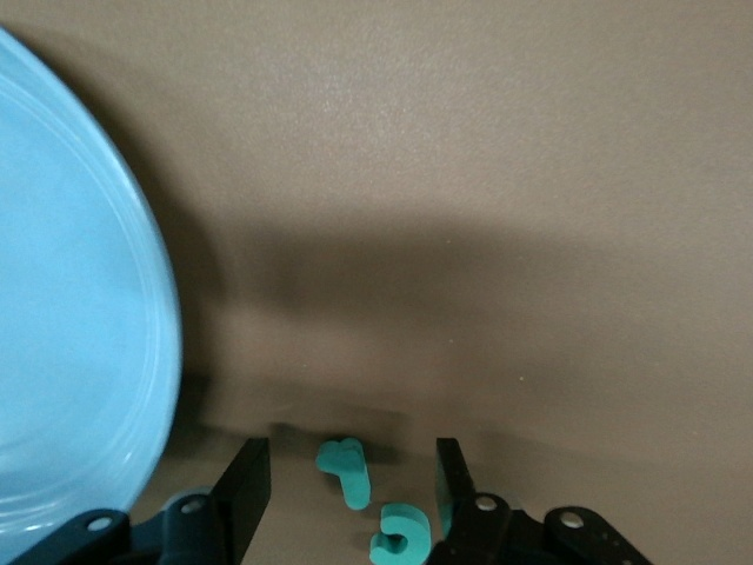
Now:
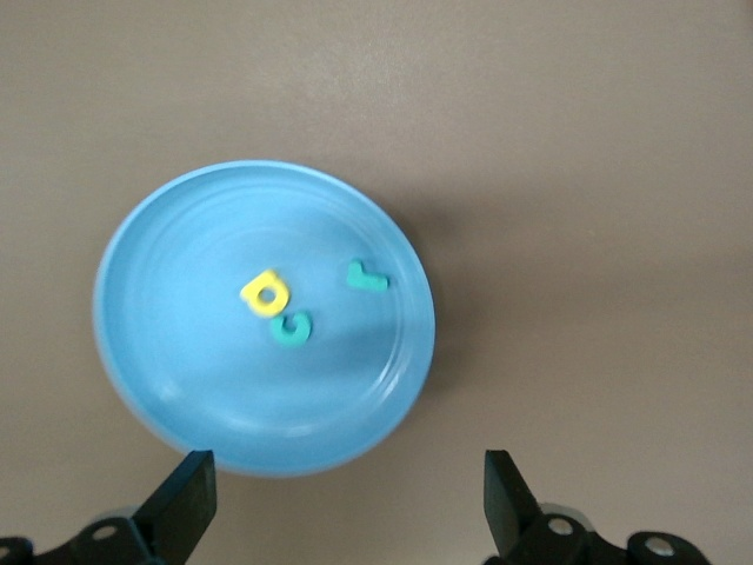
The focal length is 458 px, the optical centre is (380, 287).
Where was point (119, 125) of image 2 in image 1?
out of view
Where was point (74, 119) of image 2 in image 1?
out of view
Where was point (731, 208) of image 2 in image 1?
out of view
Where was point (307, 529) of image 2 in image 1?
out of view
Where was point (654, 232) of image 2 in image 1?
[623, 426]
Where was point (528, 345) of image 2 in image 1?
[352, 520]
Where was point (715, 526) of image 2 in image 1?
out of view
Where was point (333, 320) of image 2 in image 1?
[20, 350]
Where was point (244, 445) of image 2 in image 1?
out of view
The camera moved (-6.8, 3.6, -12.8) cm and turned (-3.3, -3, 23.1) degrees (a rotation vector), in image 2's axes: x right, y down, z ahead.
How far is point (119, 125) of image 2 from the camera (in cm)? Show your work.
Same point in image 1: out of view, so can't triangulate
Estimated depth ≈ 25.7 cm
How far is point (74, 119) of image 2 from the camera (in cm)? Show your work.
Same point in image 1: out of view, so can't triangulate
Estimated depth ≈ 25.5 cm
